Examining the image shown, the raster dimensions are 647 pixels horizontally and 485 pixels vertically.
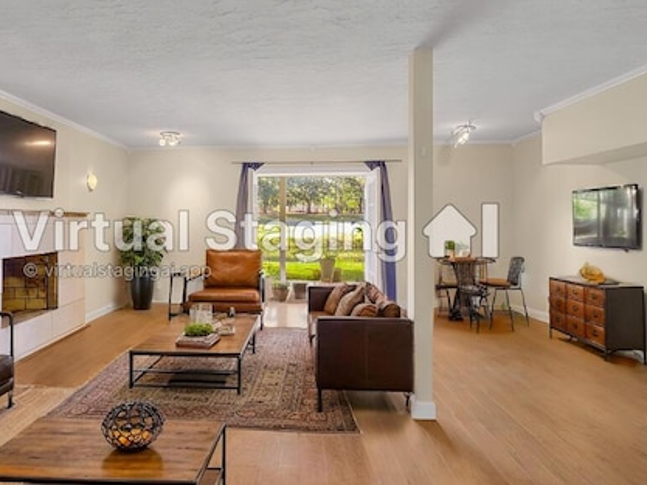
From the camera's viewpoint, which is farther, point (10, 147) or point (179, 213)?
point (179, 213)

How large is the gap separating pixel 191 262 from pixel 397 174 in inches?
137

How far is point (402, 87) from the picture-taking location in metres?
4.47

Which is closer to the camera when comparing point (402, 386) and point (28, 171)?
point (402, 386)

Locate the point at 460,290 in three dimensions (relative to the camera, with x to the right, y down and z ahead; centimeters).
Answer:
(176, 63, 670)

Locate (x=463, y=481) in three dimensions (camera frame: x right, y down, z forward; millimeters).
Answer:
(696, 1220, 2611)

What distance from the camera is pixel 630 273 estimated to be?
5209mm

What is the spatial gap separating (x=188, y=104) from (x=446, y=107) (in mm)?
2728

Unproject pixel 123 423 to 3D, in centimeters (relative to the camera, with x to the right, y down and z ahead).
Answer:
(-81, 73, 186)

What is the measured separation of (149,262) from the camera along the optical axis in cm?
695

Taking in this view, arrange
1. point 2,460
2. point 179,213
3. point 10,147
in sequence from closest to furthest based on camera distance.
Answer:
1. point 2,460
2. point 10,147
3. point 179,213

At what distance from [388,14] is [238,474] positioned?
2736 mm

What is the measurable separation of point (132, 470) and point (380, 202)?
6.10 meters

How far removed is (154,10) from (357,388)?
2790 millimetres

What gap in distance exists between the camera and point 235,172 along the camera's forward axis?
24.4 ft

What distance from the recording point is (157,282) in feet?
24.1

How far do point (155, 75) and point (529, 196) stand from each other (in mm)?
5365

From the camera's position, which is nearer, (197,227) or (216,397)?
(216,397)

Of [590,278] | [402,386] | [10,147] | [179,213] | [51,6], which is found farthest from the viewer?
[179,213]

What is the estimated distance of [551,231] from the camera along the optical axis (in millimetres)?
6570

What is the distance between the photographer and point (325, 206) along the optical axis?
7.87m

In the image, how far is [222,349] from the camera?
12.0ft

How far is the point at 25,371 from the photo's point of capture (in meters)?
3.95
